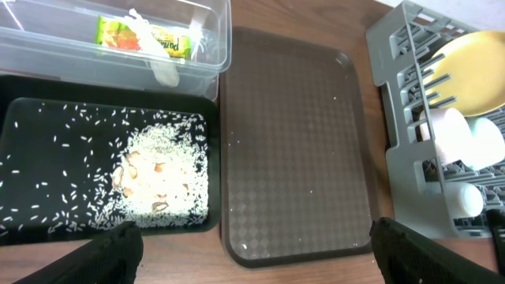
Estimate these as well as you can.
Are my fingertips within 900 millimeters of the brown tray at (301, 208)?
yes
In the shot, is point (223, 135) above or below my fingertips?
above
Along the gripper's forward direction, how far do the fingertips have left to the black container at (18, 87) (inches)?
~9.1 inches
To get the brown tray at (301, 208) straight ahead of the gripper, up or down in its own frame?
down
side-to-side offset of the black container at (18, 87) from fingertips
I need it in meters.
left: 0.284 meters
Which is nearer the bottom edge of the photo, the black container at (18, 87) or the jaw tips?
the jaw tips
